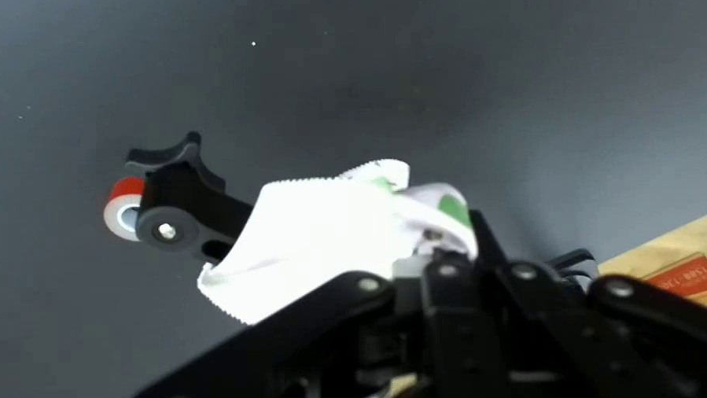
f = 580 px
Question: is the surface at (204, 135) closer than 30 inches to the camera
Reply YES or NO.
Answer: YES

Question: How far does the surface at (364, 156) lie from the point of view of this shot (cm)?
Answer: 50.0 centimetres

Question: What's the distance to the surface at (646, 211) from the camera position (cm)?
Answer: 58.5 centimetres

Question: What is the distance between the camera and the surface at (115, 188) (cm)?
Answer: 48.2 centimetres

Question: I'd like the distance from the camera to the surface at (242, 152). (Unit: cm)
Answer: 48.1 centimetres

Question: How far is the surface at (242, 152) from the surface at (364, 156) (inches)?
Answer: 4.1 inches

